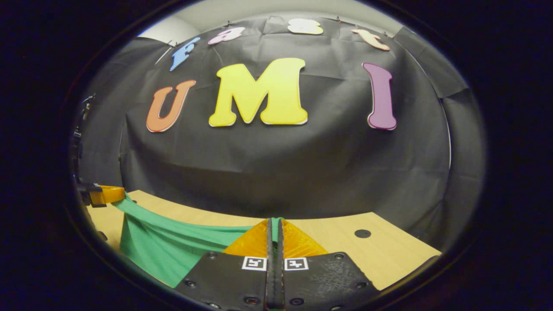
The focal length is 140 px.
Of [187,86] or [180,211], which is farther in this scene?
[187,86]

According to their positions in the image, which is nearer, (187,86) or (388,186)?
(388,186)

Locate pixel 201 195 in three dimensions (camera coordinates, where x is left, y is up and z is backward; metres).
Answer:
(0.299, -0.180, -0.479)

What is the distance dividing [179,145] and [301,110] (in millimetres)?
486

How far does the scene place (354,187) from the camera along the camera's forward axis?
43.6 centimetres

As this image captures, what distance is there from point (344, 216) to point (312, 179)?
0.234m

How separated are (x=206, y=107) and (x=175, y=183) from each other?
1.271 ft

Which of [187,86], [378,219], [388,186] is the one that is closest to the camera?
[378,219]

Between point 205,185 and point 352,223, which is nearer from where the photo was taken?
point 352,223

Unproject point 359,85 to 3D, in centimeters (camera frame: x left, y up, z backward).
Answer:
(-30.4, 29.4, -38.3)

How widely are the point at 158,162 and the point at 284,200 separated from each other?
1.958ft

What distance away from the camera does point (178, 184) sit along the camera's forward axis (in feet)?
1.569

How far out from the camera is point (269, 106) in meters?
0.435

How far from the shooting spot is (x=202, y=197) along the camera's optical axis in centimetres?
48.0

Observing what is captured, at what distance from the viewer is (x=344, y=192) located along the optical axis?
44.1 centimetres

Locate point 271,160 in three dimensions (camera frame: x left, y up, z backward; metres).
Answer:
(0.017, -0.016, -0.442)

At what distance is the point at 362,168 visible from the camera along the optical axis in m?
0.424

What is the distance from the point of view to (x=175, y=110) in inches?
18.40

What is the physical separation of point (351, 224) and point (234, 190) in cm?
43.9

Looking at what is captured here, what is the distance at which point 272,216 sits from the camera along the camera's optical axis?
47.6 centimetres

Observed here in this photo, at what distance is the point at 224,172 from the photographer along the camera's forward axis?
0.455 meters

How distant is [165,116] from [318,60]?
719mm

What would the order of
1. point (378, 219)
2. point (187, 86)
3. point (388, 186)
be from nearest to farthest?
1. point (378, 219)
2. point (388, 186)
3. point (187, 86)
